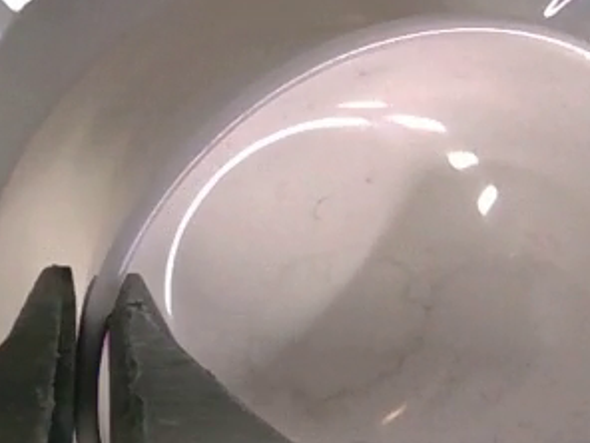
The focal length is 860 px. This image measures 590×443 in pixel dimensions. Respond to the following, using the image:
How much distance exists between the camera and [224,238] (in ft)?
0.504

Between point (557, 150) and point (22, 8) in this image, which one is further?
point (557, 150)

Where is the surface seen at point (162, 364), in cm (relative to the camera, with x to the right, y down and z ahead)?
(-1.6, 1.7, 10.0)

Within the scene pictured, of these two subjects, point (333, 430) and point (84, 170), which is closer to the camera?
point (84, 170)

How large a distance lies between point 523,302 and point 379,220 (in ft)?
0.098

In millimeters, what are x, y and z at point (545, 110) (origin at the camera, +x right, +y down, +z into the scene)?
(39, -18, 149)

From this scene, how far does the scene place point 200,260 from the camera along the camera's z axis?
15.4cm

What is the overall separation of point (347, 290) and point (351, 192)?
20 mm

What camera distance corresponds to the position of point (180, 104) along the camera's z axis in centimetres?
14.4

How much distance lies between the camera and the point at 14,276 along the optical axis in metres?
0.145

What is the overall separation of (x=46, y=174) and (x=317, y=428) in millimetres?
73

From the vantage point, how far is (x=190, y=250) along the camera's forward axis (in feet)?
0.497

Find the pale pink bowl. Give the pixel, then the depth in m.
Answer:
(433,250), 0.166 m

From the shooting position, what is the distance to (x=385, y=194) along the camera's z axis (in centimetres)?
16.1

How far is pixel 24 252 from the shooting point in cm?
14.5

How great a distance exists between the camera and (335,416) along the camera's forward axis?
0.571ft

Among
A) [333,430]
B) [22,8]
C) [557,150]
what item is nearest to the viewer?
[22,8]
